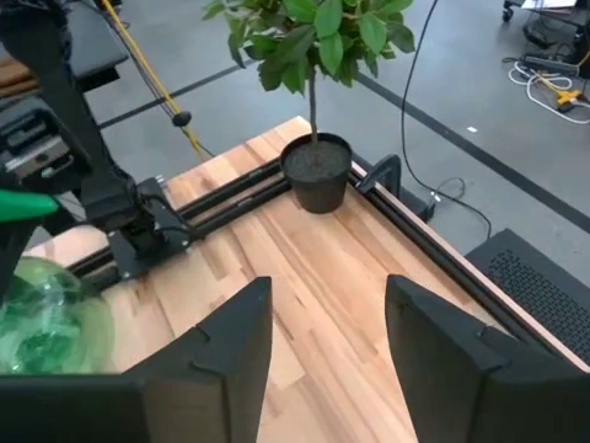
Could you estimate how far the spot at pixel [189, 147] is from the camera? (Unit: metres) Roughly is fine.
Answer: 2.2 m
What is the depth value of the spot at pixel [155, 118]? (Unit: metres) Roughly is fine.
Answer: 2.5 m
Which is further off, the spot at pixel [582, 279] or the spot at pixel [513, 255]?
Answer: The spot at pixel [582, 279]
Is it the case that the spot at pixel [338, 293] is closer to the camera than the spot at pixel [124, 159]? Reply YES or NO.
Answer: YES
